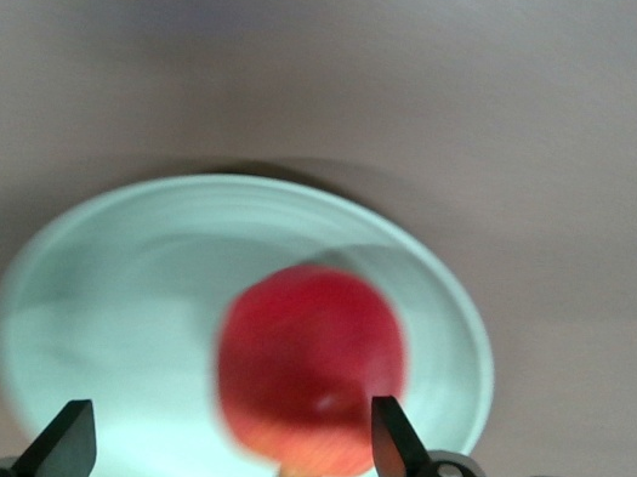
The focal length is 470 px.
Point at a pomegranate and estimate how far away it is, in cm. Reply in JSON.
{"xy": [313, 368], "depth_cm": 15.1}
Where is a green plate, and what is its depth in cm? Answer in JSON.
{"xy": [103, 307], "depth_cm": 22.8}
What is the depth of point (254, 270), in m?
0.212
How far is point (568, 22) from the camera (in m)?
0.161
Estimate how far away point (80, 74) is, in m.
0.184
